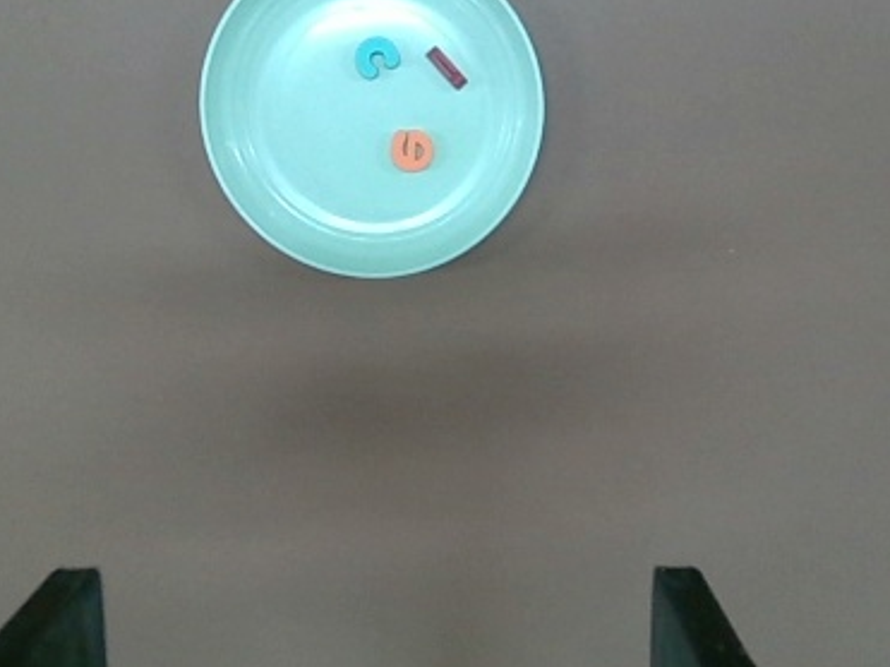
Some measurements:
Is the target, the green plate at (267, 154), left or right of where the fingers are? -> left
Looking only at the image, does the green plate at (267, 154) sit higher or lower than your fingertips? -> higher
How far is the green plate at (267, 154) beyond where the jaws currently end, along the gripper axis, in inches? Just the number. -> 15.6
